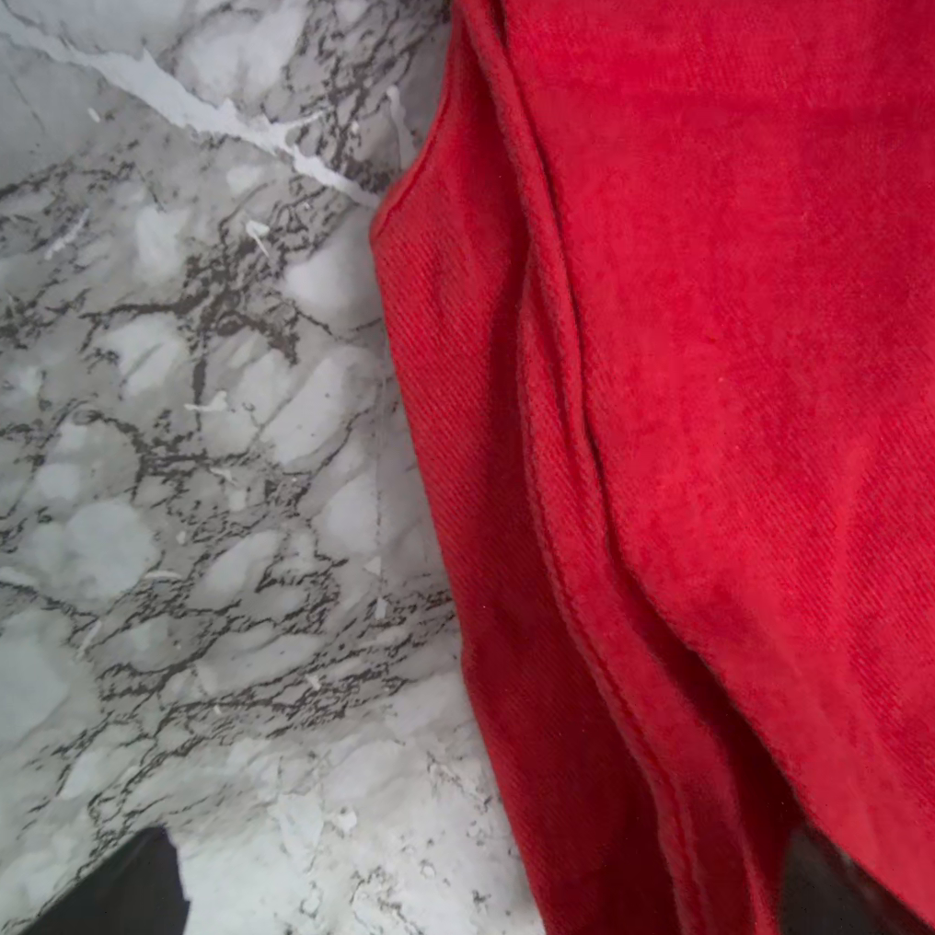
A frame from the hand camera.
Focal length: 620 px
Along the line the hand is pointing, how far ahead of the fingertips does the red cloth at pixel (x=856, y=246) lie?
7.1 cm

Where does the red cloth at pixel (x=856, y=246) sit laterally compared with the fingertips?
Right: 7.8 cm

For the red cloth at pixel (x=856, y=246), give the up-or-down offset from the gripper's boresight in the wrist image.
Up: 7.6 cm

